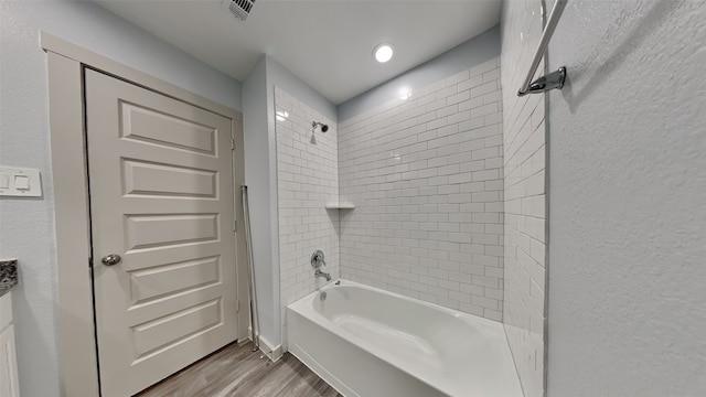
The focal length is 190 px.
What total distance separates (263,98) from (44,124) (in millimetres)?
1064

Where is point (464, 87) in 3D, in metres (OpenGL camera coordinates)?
(0.80, 0.80, -1.39)

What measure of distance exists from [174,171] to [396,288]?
6.25 feet

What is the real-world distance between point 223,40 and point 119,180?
43.5 inches

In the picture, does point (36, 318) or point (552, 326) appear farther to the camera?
point (36, 318)

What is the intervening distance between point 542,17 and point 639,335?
0.78 m

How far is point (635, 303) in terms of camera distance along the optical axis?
267 millimetres

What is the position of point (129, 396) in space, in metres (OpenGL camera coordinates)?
(-1.32, -1.17, -1.15)

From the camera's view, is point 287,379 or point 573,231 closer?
point 573,231

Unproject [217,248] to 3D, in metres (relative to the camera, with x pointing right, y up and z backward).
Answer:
(-1.06, -0.39, -1.53)

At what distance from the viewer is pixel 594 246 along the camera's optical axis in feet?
1.18

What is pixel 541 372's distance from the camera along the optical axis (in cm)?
60

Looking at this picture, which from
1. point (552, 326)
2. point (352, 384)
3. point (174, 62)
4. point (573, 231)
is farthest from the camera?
point (174, 62)

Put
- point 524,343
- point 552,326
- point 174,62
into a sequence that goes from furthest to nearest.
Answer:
point 174,62 > point 524,343 > point 552,326

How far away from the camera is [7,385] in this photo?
73 cm

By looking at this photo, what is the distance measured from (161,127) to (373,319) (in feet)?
7.13

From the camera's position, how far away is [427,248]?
1.55 m

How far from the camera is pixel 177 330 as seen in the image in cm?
133

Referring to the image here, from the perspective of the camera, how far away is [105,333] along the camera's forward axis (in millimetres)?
1086

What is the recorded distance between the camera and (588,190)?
375 mm

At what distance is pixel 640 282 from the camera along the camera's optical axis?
26cm

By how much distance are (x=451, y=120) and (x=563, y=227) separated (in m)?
1.19
